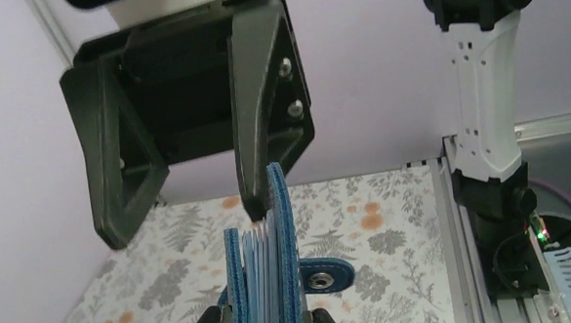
true distance the spot at (x=186, y=174) to the spot at (x=510, y=244): 29 in
the spot at (x=14, y=179) distance from viewpoint: 29 in
est. distance the spot at (x=343, y=147) to the spot at (x=477, y=73): 20 in
larger camera distance the spot at (x=477, y=73) or the spot at (x=426, y=96): The spot at (x=426, y=96)
the spot at (x=510, y=244)-to-spot at (x=165, y=295) depth gap: 7 in
the spot at (x=186, y=174) z distance from camera: 42 in
the spot at (x=343, y=147) distance from viewpoint: 37 in
